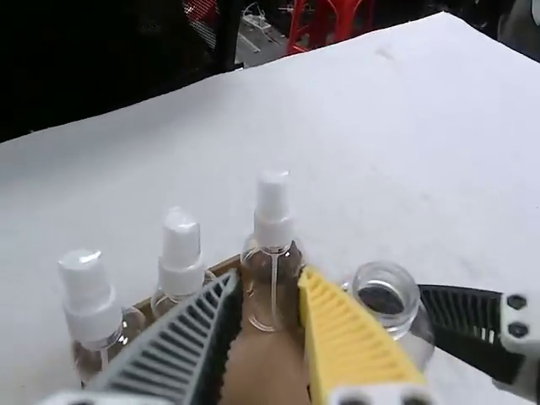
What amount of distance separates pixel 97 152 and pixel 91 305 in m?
0.26

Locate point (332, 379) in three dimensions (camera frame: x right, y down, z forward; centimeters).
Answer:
(1.3, 3.6, 7.8)

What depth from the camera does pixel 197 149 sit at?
1.343ft

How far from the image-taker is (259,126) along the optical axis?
439 mm

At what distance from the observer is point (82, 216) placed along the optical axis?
0.34 metres

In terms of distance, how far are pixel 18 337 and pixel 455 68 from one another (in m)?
0.59

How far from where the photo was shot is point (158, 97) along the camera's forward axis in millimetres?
462

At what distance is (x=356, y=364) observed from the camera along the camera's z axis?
0.270 feet

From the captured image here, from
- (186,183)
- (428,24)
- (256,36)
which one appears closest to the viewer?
(186,183)

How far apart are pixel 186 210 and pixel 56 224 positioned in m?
0.11

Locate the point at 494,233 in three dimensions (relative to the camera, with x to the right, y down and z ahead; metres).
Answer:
(0.208, 0.029, 0.357)

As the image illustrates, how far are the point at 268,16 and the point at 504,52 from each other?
1.59 meters

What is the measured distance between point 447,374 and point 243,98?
1.174 ft

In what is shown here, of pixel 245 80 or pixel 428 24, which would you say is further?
pixel 428 24

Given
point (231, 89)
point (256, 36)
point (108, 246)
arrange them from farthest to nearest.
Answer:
1. point (256, 36)
2. point (231, 89)
3. point (108, 246)

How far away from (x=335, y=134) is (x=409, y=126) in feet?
0.30

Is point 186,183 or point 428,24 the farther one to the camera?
point 428,24

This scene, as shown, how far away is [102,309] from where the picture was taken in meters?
0.18

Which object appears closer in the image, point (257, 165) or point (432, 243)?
point (432, 243)

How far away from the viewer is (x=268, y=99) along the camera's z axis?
47.1 centimetres

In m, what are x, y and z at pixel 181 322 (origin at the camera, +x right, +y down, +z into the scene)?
(-0.023, 0.031, 0.097)

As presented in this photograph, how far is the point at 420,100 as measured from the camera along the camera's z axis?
19.08 inches

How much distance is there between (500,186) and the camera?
1.300 feet
